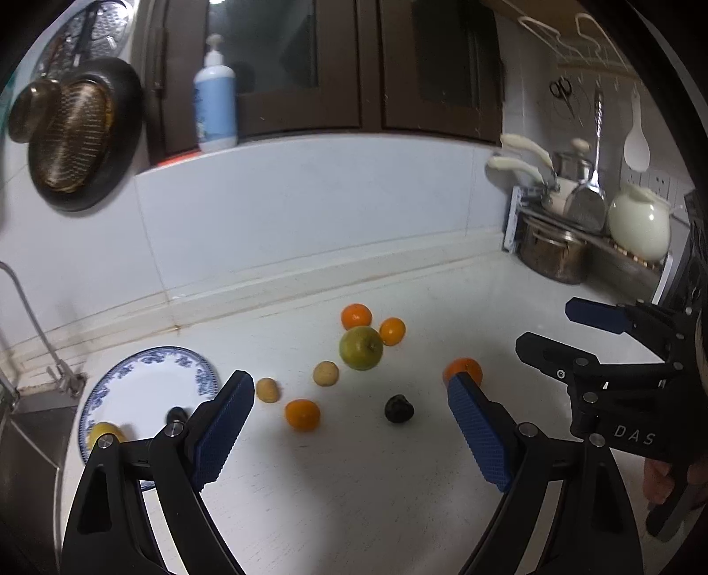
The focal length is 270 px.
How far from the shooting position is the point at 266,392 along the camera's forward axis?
10.05 inches

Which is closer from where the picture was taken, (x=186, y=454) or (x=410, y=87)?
(x=186, y=454)

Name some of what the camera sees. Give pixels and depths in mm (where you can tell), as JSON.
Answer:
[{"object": "yellow fruit", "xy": [104, 427]}, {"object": "blue-patterned white plate", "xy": [146, 389], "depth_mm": 260}, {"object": "green apple", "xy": [360, 347], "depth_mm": 283}, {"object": "small dark fruit", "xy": [177, 415], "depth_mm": 215}]

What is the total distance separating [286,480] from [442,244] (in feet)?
1.56

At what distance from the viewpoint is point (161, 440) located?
61mm

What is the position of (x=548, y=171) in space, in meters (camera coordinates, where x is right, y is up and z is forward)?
(0.443, 0.291, 0.441)

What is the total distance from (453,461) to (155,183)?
1.553 ft

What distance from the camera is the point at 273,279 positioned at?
408 mm

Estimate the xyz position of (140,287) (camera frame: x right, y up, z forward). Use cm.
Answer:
(-32.8, 2.0, 32.9)

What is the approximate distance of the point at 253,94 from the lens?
0.32m

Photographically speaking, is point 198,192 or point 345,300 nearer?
point 198,192

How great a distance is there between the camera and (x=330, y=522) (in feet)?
0.53

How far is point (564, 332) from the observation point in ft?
1.09

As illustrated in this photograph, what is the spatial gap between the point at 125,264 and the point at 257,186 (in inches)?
9.29

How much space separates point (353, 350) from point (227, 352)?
0.17 meters

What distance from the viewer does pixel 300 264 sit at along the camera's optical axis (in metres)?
0.43

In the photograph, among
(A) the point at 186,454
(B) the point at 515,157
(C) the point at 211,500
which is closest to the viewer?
(A) the point at 186,454

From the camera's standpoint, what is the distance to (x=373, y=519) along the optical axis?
0.532 ft
